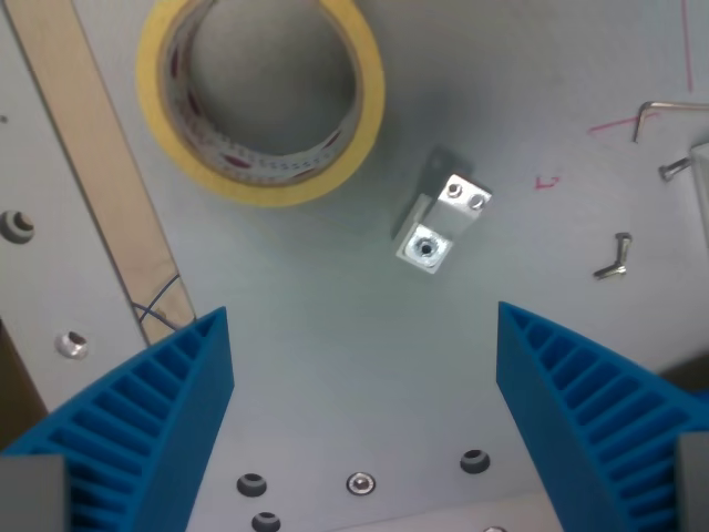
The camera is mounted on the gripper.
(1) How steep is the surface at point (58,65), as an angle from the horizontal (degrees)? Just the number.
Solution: 0
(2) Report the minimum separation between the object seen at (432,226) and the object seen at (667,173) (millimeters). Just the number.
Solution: 93
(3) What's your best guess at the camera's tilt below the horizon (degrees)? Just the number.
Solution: 67
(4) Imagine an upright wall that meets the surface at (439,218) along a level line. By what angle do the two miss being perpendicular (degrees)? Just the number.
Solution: 23
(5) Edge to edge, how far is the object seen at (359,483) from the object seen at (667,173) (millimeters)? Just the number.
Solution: 237
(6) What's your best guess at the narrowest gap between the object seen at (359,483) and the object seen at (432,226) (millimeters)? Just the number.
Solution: 148
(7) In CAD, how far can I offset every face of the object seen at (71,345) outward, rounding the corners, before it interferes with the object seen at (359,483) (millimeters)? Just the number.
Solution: 171
